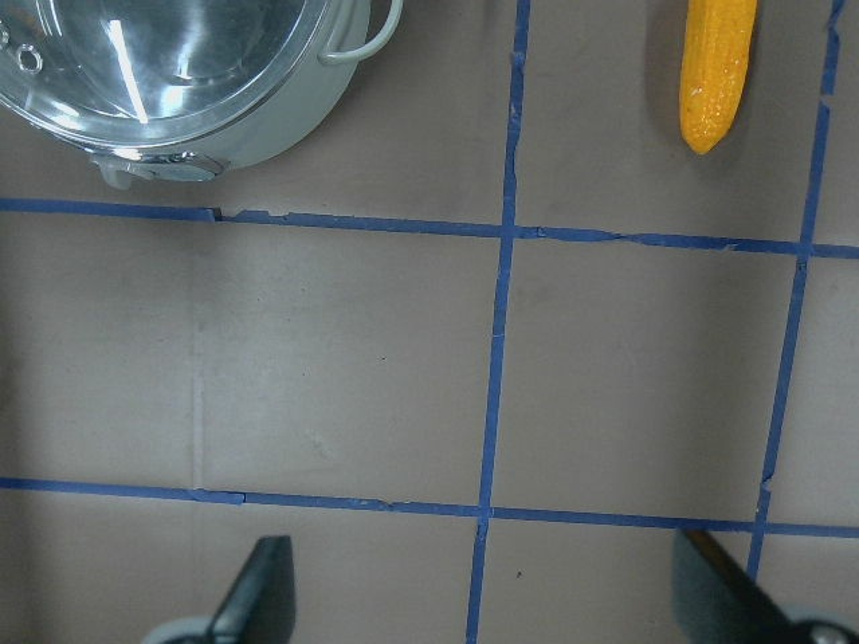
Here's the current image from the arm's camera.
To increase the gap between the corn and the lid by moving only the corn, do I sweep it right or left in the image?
Right
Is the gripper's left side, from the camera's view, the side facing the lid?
Yes
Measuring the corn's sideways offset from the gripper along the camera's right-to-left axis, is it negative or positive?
Negative
